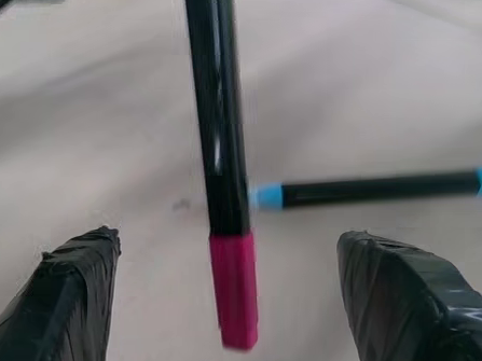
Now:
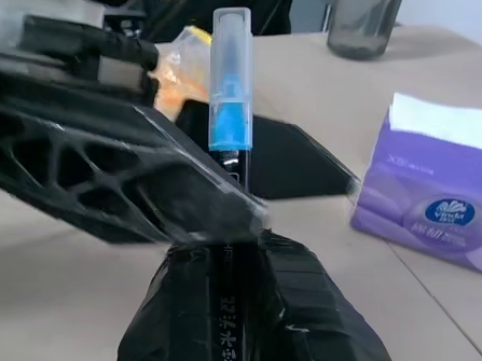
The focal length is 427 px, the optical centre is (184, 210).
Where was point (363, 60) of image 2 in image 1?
out of view
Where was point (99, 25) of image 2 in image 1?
out of view
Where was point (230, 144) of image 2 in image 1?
moved
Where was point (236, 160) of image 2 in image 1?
moved
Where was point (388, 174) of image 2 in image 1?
out of view
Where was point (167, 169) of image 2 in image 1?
moved
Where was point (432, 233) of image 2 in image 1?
out of view
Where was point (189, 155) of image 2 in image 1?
moved
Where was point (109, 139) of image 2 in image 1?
out of view
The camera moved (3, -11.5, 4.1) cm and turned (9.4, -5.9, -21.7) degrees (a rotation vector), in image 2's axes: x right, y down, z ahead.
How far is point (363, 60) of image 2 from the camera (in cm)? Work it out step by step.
Same point in image 1: out of view, so can't triangulate
Depth ≈ 56.9 cm
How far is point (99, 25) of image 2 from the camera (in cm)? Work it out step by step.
Same point in image 1: out of view, so can't triangulate
Depth ≈ 14.5 cm
